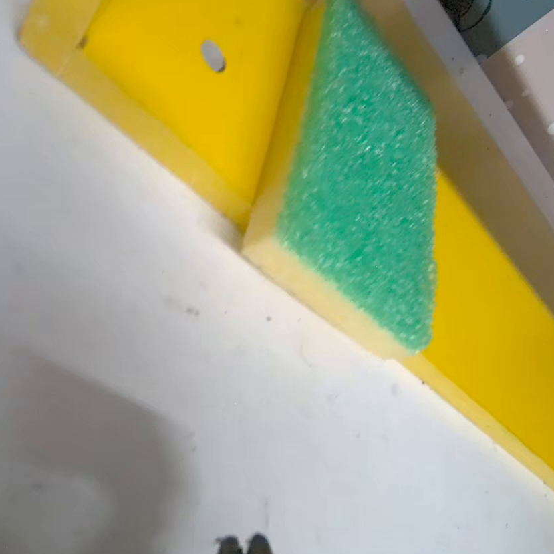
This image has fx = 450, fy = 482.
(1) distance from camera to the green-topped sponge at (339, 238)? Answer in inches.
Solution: Around 5.2 in.
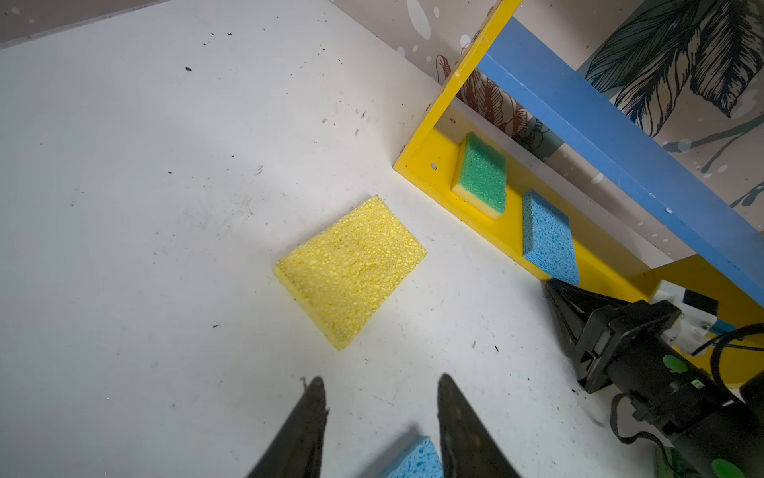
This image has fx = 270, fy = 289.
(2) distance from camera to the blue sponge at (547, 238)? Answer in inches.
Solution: Around 14.1 in.
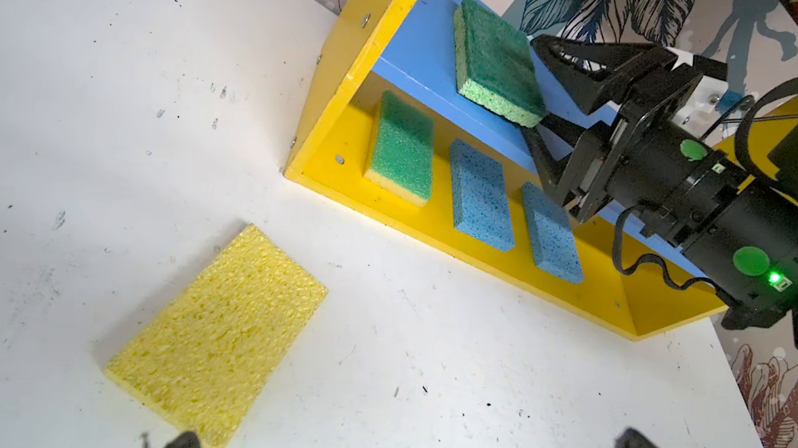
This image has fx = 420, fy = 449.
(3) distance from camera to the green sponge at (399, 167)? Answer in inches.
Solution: Around 16.1 in.
